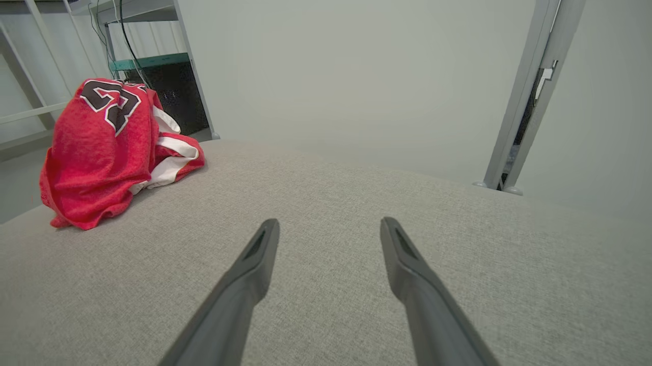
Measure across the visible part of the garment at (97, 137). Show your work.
Physical span ≈ 14.2 cm
Edge pixels: (74, 95), (132, 198)
Apparent span = sqrt((132 - 74)^2 + (198 - 95)^2) = 118 px
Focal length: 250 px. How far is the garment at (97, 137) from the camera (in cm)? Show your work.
Distance from the camera = focal length * physical span / apparent span = 250 * 14.2 / 118 = 30.1 cm
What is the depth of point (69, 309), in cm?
20.3
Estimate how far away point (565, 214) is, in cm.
28.1
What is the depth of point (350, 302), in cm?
18.9
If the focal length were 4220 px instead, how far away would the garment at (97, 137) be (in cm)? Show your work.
Distance from the camera = focal length * physical span / apparent span = 4220 * 14.2 / 118 = 507.8 cm
